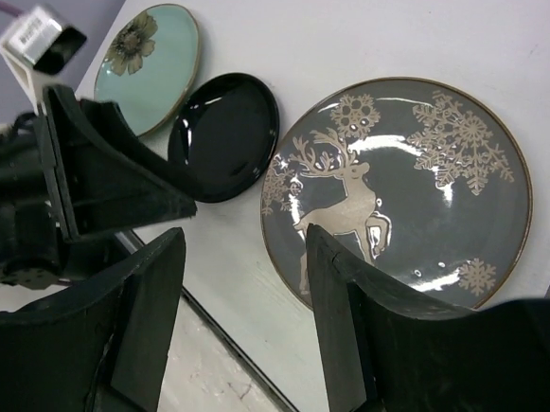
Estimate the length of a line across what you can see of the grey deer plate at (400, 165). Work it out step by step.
Actual span ≈ 21.1 cm
Opposite edges: (262, 190), (530, 193)
Span in pixels = √((530 - 262)² + (193 - 190)²) = 268 px
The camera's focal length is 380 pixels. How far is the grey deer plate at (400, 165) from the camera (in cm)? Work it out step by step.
Distance from the camera = focal length × actual span / span in pixels = 380 × 21.1 / 268 = 29.9 cm
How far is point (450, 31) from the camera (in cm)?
32.3
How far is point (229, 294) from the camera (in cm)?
38.1
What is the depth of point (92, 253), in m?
0.445
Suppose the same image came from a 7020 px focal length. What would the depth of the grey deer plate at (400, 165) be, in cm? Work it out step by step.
Distance from the camera = focal length × actual span / span in pixels = 7020 × 21.1 / 268 = 552.7 cm
